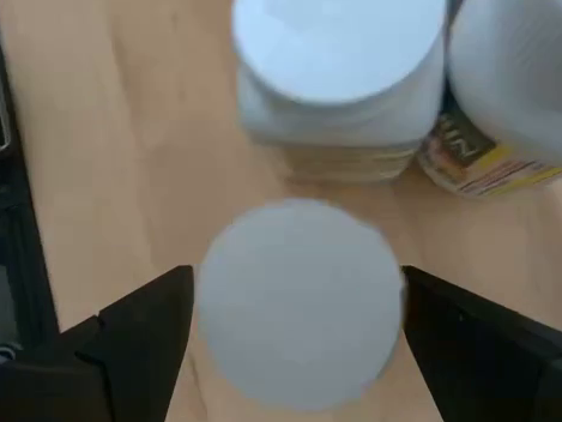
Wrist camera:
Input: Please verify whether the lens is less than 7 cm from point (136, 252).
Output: no
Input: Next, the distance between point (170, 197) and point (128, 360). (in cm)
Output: about 10.5 cm
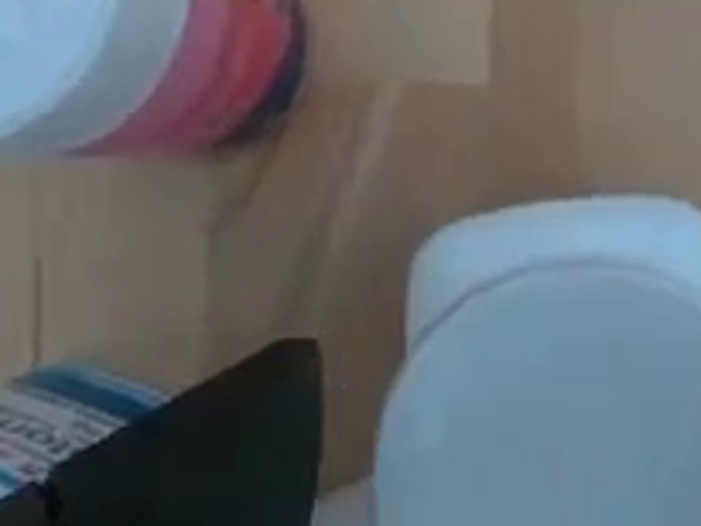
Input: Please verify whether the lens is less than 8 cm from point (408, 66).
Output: no
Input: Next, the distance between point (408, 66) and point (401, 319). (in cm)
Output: about 4.2 cm
